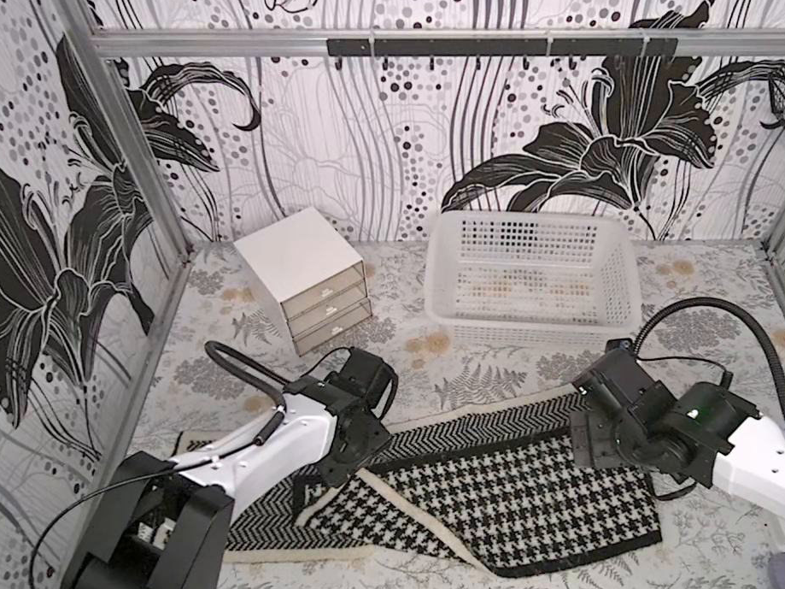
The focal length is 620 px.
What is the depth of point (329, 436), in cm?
63.3
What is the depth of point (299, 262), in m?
1.009
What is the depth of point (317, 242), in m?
1.048
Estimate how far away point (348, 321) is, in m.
1.086
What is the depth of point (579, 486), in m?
0.892
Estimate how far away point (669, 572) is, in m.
0.841
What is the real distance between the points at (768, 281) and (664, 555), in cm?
59.9
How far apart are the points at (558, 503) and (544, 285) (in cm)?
42.4
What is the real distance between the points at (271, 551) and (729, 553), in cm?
62.9
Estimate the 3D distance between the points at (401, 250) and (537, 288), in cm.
27.9
